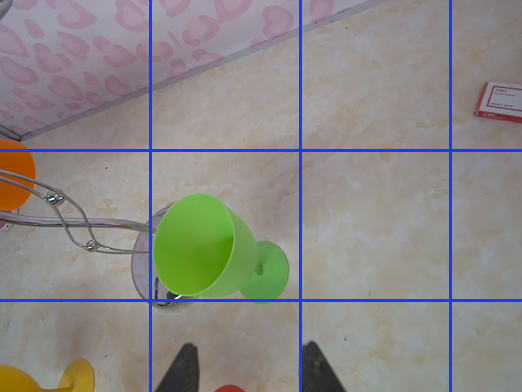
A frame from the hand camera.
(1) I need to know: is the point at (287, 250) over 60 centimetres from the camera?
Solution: nope
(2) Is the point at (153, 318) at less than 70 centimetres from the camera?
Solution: yep
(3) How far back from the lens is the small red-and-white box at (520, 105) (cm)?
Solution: 33.9 centimetres
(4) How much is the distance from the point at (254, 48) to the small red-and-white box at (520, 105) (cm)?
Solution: 39.8 centimetres
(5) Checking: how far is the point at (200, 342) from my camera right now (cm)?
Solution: 39.2 centimetres
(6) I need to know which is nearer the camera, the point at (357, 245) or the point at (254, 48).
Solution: the point at (357, 245)
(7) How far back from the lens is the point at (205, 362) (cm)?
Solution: 38.0 centimetres
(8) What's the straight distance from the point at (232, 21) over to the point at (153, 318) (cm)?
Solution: 48.3 centimetres
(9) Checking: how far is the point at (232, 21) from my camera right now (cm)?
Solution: 52.4 centimetres
